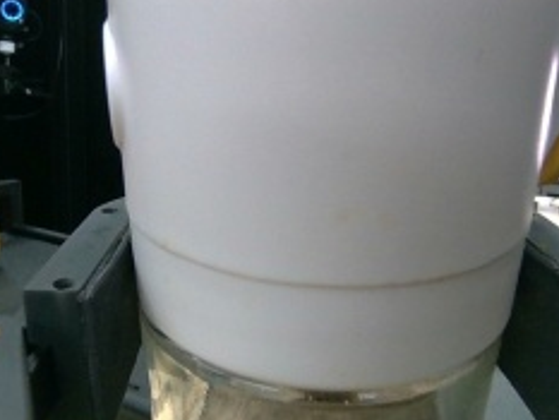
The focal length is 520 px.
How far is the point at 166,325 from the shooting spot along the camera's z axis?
77 millimetres

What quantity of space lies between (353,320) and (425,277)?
1.0 cm

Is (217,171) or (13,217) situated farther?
(13,217)

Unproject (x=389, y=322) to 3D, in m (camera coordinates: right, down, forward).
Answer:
(0.014, 0.014, 0.067)

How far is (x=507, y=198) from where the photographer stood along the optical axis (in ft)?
0.223

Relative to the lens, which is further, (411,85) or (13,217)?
(13,217)

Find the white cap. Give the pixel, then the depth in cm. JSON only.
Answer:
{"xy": [339, 123], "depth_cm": 5.7}

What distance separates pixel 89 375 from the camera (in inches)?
3.02

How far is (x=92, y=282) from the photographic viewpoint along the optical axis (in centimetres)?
7.7

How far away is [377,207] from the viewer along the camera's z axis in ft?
0.199

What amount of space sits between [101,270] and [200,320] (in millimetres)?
20

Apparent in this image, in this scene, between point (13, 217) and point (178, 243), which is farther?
point (13, 217)

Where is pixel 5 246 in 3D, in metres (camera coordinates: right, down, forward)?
(-0.162, 0.021, 0.303)

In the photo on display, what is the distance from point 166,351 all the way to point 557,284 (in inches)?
2.38

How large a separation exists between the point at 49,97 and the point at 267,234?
4.481 ft

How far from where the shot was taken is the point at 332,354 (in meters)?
0.068

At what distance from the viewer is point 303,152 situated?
58 mm

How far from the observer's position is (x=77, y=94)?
1276 mm
